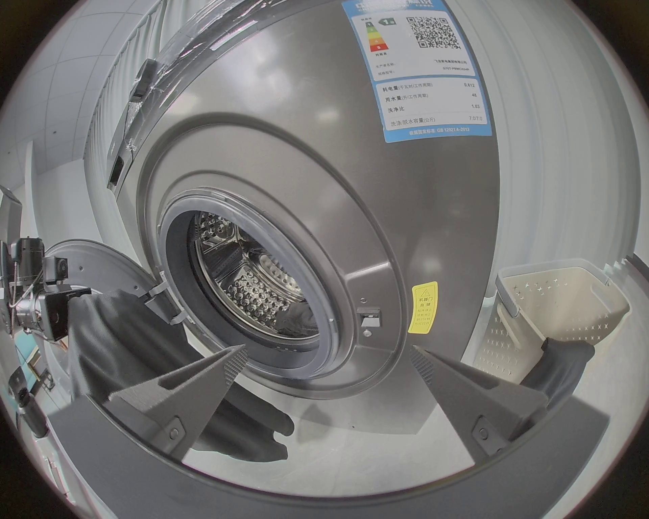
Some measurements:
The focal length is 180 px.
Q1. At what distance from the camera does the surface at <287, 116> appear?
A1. 9.1 cm

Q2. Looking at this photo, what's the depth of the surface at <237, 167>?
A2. 12.6 cm

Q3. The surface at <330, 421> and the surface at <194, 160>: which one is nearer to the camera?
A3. The surface at <194, 160>

